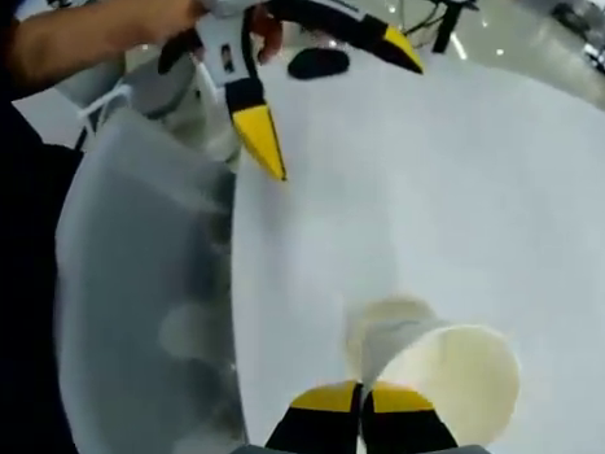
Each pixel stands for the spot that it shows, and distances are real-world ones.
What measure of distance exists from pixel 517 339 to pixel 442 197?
0.682ft

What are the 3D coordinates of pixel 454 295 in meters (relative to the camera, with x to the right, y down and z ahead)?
(0.170, 0.075, 0.269)

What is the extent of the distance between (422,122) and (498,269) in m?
0.232

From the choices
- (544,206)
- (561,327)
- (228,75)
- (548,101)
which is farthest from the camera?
(548,101)

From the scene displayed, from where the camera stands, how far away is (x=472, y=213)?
30.0 centimetres

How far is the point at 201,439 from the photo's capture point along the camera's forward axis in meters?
0.256

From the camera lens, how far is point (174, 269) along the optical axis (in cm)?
29.4

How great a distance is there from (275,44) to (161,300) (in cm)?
27.5

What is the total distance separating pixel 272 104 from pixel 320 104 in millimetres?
72

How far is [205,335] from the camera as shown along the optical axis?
0.312 metres

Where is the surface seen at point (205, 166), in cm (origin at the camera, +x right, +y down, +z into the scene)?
(-13.1, -8.1, 34.4)

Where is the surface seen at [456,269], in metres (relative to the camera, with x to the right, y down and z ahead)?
(0.177, 0.046, 0.279)

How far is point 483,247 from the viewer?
0.284 m

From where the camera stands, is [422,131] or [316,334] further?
[422,131]

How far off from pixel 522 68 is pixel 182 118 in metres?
2.876

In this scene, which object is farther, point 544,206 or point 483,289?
point 544,206

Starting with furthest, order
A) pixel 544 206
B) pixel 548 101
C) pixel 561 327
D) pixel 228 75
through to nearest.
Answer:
pixel 548 101 → pixel 544 206 → pixel 561 327 → pixel 228 75

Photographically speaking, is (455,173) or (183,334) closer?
(183,334)

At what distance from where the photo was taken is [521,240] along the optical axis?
11.04 inches

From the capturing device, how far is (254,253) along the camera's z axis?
310 millimetres

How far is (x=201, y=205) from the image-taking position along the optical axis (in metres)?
0.336

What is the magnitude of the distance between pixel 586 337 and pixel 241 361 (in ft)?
1.610

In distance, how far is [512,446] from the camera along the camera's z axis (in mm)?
186
